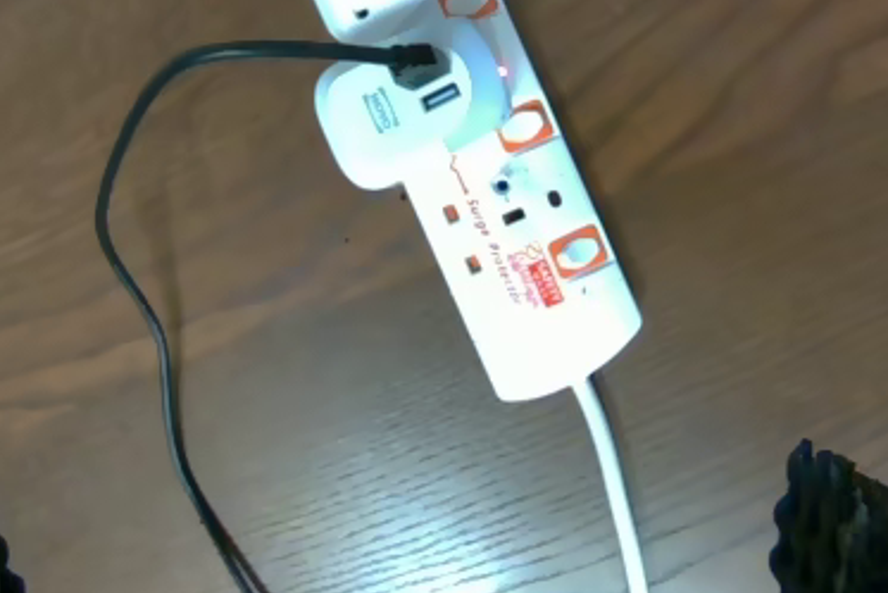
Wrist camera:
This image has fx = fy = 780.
> Which ways, and how much each, should the gripper shift so its fingertips land on the white adapter @ column 453, row 134 in centimetres?
The fingertips will meet the white adapter @ column 453, row 134 after a gripper-frame move of 3 centimeters right, 0 centimeters up and 20 centimeters forward.
